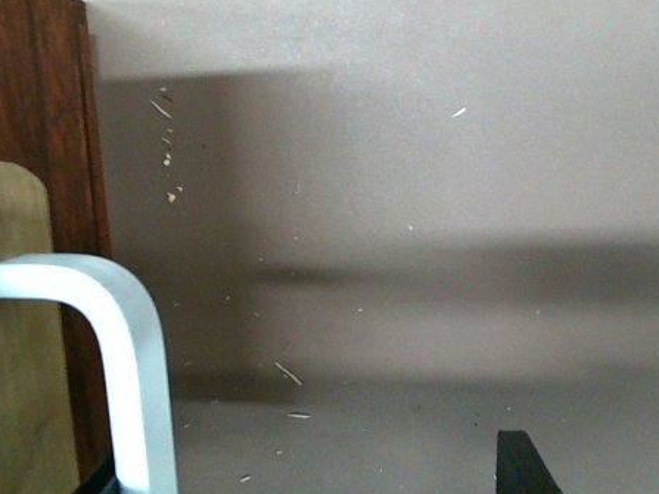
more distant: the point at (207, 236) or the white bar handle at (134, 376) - the point at (207, 236)
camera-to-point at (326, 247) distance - 10.7 in
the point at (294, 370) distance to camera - 11.3 in
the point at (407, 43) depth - 9.7 in
